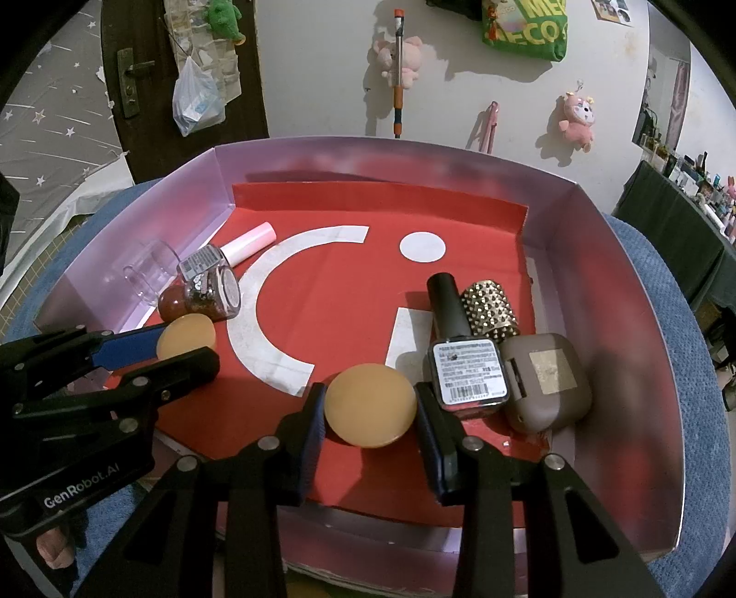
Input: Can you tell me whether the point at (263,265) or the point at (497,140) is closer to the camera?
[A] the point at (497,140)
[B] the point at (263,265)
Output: B
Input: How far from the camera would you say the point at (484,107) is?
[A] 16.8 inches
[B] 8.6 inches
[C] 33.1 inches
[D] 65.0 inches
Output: C
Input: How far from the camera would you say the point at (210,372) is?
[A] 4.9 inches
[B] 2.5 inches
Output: A
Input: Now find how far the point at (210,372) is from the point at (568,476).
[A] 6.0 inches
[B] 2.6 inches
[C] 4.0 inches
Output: A
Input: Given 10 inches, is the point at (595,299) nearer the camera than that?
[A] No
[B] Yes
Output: B
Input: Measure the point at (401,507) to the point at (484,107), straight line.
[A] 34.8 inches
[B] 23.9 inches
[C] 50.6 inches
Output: C
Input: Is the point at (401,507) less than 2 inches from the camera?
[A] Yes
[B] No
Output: B
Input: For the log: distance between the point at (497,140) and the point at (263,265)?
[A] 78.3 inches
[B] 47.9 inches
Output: B
